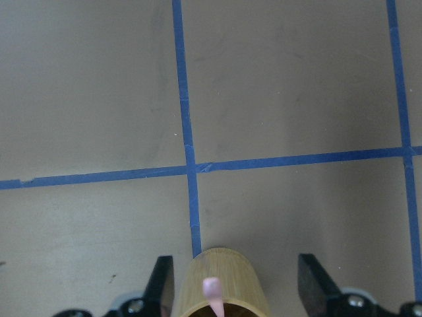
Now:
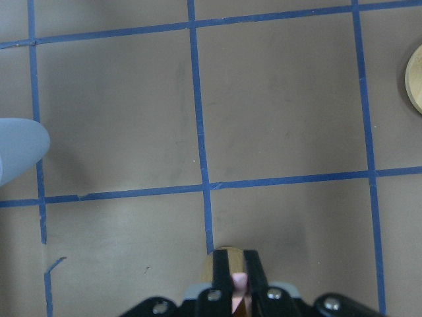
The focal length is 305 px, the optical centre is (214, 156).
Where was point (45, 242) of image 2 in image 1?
out of view
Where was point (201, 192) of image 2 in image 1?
[185, 176]
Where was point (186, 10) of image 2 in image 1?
out of view
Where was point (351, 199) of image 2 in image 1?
[381, 185]
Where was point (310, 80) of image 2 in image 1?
[327, 29]
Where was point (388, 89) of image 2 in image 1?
out of view
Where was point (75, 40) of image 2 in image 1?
out of view
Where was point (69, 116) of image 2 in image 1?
[11, 76]
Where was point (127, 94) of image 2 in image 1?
[87, 46]
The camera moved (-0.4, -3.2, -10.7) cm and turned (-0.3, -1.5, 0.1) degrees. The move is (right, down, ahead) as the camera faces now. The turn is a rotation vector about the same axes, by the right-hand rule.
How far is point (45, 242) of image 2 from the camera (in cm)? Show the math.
Same point in image 1: out of view, so can't triangulate
Depth by eye ≈ 45.3 cm
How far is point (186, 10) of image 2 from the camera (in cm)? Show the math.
Same point in image 1: out of view, so can't triangulate
Depth by eye ≈ 44.9 cm
